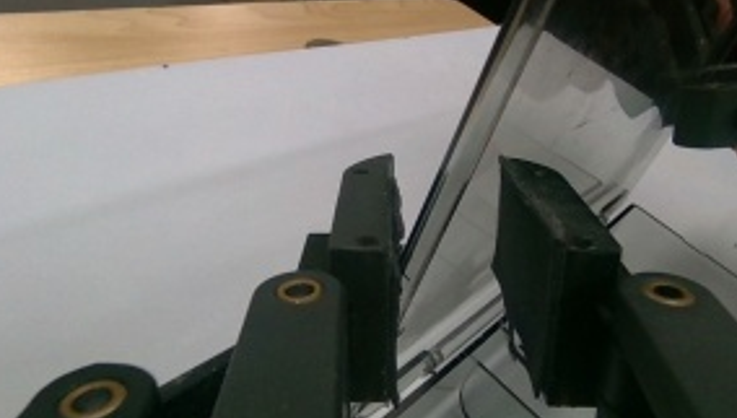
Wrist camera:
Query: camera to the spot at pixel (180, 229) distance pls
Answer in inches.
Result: I'd say 8.5 inches.
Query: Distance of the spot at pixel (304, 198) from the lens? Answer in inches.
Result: 10.0 inches from the camera.
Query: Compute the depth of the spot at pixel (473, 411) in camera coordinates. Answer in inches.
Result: Roughly 7.6 inches.
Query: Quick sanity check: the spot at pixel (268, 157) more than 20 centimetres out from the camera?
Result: yes
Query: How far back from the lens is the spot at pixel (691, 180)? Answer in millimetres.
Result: Depth: 398 millimetres.
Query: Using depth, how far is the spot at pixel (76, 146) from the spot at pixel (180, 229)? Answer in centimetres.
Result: Roughly 6.1 centimetres.
